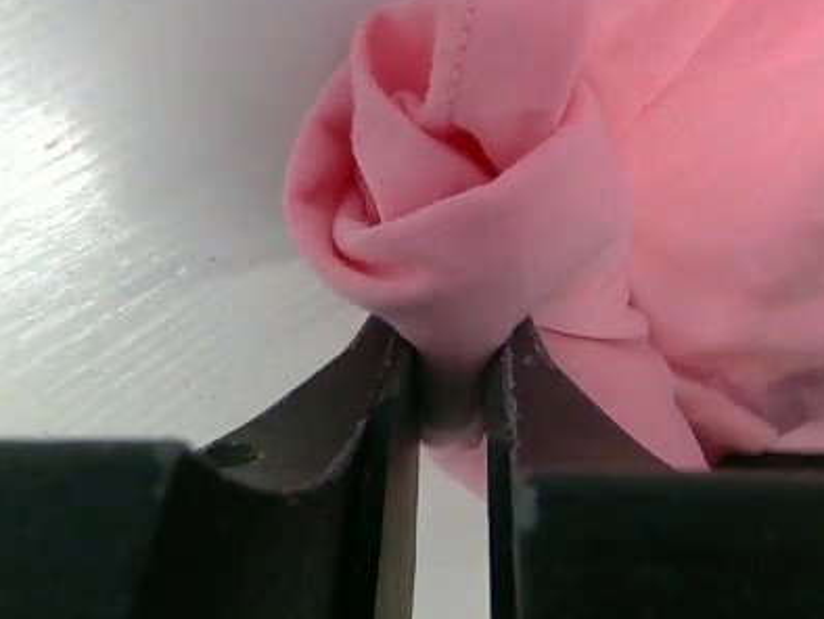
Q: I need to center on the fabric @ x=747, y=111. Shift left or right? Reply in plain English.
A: To line up with the fabric @ x=747, y=111, the gripper must shift right.
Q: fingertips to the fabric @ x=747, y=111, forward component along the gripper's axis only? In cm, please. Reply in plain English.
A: Along the gripper's pointing direction, the fabric @ x=747, y=111 lies ahead of the fingertips by 4.4 centimeters.
